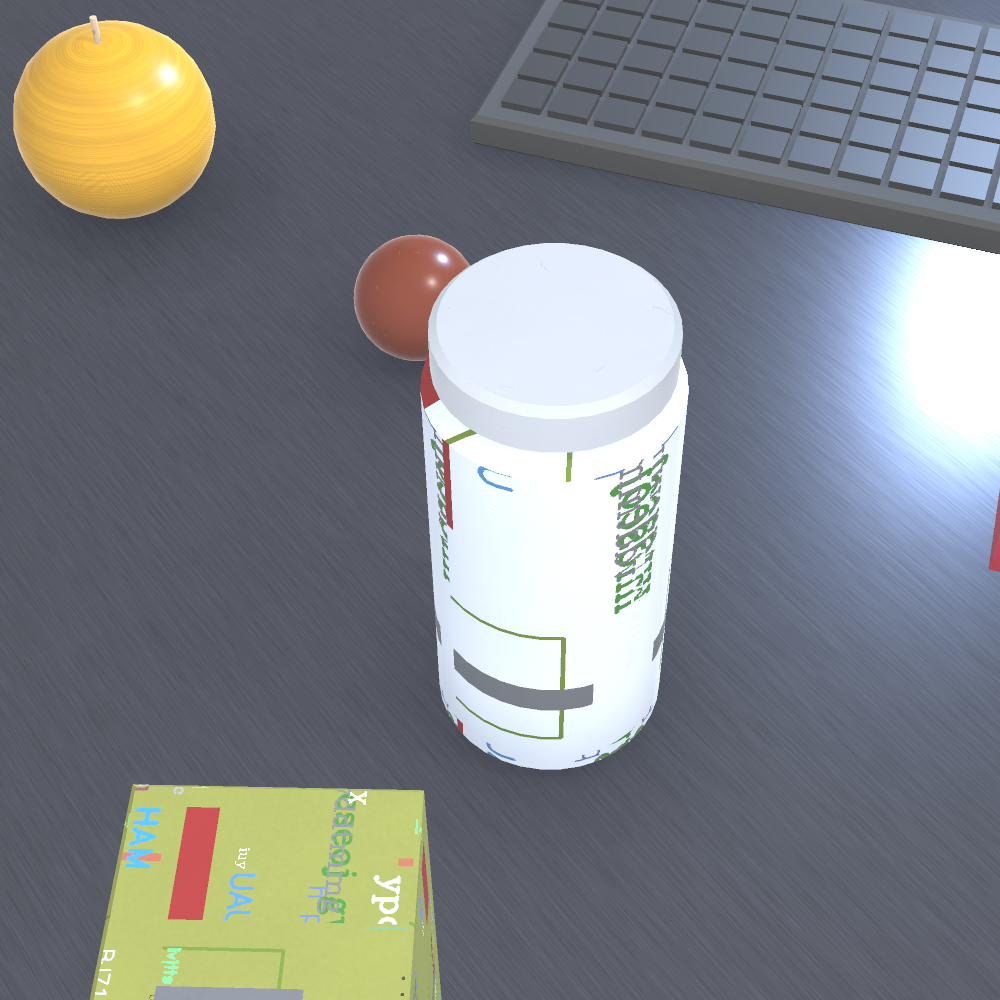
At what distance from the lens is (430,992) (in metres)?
0.296

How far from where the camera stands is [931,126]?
65.5 centimetres

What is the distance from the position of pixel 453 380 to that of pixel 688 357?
0.741 ft

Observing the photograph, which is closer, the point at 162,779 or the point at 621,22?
the point at 162,779

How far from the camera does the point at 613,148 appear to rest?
0.655m

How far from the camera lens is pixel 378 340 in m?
0.579

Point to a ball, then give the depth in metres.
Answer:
(404, 292), 0.566 metres

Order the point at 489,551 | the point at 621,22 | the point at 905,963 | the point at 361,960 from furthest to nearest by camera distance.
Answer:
the point at 621,22
the point at 905,963
the point at 489,551
the point at 361,960

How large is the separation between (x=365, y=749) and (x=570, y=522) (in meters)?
0.126

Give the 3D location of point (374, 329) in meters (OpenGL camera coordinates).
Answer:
(-0.042, 0.057, -0.576)

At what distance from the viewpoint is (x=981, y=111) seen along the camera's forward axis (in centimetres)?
66.0

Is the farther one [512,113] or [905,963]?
[512,113]

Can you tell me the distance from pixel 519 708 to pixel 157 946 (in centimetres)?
21.4

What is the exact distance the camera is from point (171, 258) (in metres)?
0.635

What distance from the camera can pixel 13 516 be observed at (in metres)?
0.553

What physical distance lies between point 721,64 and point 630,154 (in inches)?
2.65

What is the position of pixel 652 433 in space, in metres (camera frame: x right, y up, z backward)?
(0.035, 0.015, -0.396)

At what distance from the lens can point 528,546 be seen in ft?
1.339
